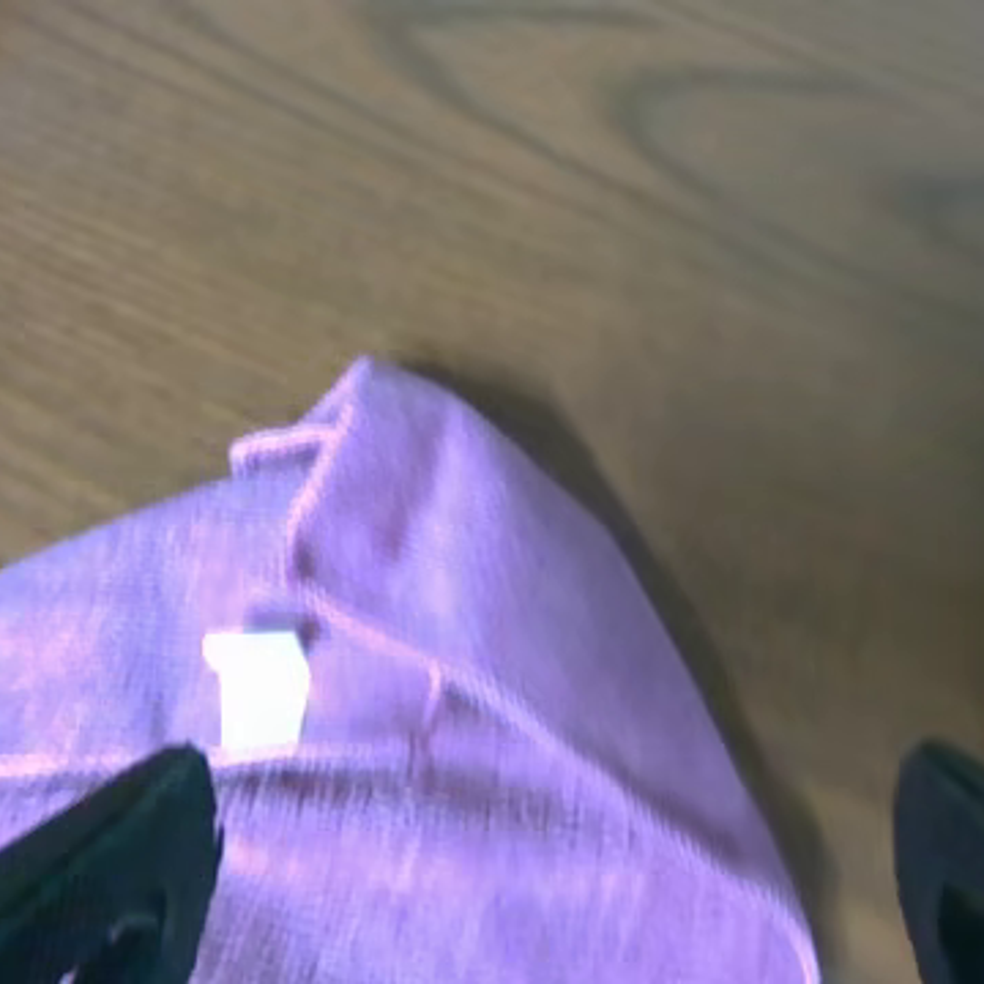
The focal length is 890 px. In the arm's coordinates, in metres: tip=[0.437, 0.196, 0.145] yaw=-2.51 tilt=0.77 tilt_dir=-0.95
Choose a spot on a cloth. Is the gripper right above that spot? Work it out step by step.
Cloth: at (498, 832)
Spot straight below the gripper: (532, 807)
Offset right in the image ~ -0.008 m
Offset up in the image ~ -0.005 m
Image right, in the arm's axes = (cos(yaw), sin(yaw)) = (cos(-2.51), sin(-2.51)) = (-0.807, -0.590)
Image up, in the arm's axes = (-sin(yaw), cos(yaw)) = (0.590, -0.807)
Move = offset right * image right + offset up * image up = -0.008 * (-0.807, -0.590) + (-0.005) * (0.590, -0.807) = (0.004, 0.009) m
New position = tip + move = (0.437, 0.196) + (0.004, 0.009) = (0.441, 0.205) m
Distance to move = sqrt(0.004**2 + 0.009**2) = 0.010 m
Lined up (within 0.02 m)? 0.010 < 0.02, so yes
